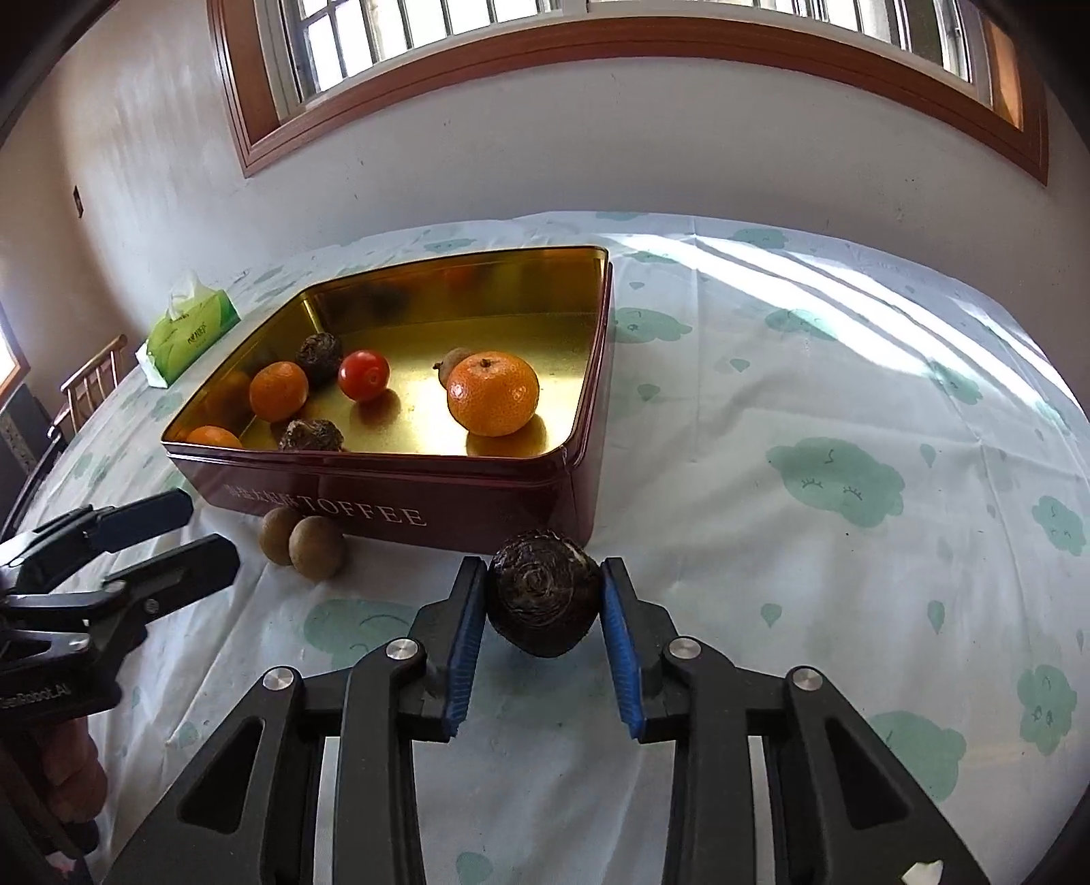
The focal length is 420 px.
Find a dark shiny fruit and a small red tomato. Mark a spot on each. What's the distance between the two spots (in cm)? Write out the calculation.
Dark shiny fruit: at (543, 588), depth: about 10.7 cm
Small red tomato: at (365, 369), depth: about 21.5 cm
Difference across the image: about 13.0 cm
Depth difference = 21.5 - 10.7 = 10.8 cm
Distance = sqrt(difference across the image^2 + depth difference^2) = sqrt(13.0^2 + 10.8^2) = 16.9 cm
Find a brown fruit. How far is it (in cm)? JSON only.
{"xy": [315, 545], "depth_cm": 14.1}
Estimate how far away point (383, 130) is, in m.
0.506
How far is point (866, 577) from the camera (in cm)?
11.8
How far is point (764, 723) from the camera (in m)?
0.061
